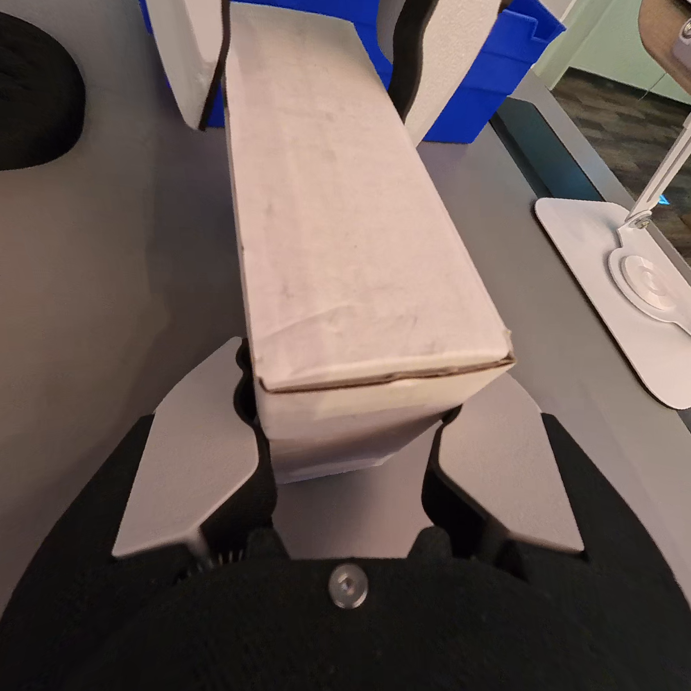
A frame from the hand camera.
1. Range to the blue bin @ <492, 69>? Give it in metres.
0.276 metres
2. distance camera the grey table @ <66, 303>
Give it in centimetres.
16.2 centimetres
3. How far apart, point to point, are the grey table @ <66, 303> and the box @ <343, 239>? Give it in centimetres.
16.1 centimetres
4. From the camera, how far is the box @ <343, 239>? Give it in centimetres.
7.2 centimetres
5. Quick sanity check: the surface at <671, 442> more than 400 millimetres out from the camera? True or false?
False
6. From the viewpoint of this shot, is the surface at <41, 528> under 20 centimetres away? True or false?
True
